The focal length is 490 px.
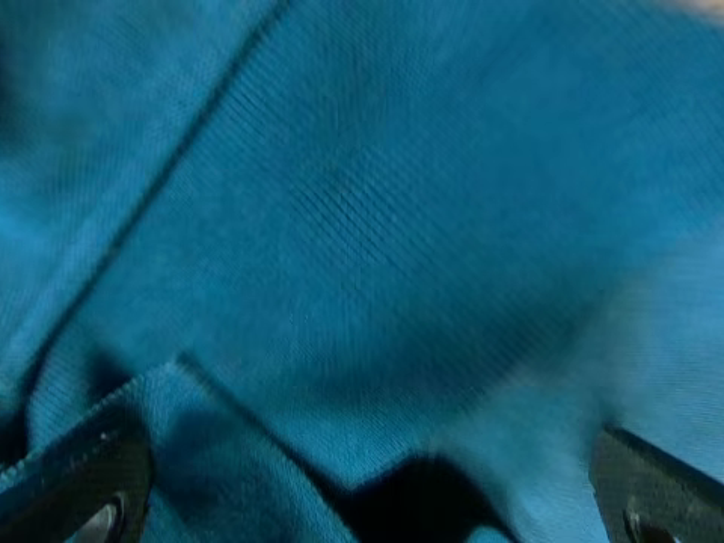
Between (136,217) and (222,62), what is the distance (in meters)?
0.054

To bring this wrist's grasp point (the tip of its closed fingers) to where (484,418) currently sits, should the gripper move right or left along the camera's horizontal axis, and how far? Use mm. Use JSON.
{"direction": "right", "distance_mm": 31}

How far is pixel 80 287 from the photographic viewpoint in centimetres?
16.0

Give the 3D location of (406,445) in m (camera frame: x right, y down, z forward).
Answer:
(0.013, 0.051, 0.144)

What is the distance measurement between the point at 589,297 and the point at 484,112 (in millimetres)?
54

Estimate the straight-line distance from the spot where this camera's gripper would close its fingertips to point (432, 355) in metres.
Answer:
0.044

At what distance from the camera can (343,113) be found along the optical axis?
0.410 feet

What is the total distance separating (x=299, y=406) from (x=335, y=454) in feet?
0.061

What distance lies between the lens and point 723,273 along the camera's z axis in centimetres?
11.2

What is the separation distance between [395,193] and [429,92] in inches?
1.02

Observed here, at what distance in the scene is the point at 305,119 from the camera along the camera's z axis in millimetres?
128

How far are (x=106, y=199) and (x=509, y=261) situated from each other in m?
0.118

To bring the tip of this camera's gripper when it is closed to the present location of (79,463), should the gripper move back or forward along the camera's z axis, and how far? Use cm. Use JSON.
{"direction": "back", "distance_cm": 2.0}

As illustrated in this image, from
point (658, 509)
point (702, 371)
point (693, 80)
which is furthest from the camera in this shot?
point (702, 371)

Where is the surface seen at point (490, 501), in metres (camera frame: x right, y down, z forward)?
(0.038, 0.068, 0.143)

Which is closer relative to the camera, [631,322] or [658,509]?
[658,509]

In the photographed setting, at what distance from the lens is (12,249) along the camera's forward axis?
16.0 cm

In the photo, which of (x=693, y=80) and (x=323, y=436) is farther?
(x=323, y=436)

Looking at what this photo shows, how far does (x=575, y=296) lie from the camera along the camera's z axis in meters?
0.123

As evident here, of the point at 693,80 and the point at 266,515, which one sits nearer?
the point at 693,80

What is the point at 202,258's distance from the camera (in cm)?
14.8

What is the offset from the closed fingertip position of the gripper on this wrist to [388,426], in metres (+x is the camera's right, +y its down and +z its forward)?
(0.004, 0.011, 0.048)

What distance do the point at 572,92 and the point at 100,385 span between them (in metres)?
0.167

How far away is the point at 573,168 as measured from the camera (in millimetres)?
114

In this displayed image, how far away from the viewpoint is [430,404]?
139 mm

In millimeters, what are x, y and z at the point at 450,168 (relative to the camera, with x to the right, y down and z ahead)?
(22, -26, 122)

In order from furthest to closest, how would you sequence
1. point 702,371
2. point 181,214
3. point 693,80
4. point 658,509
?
point 181,214 → point 702,371 → point 693,80 → point 658,509
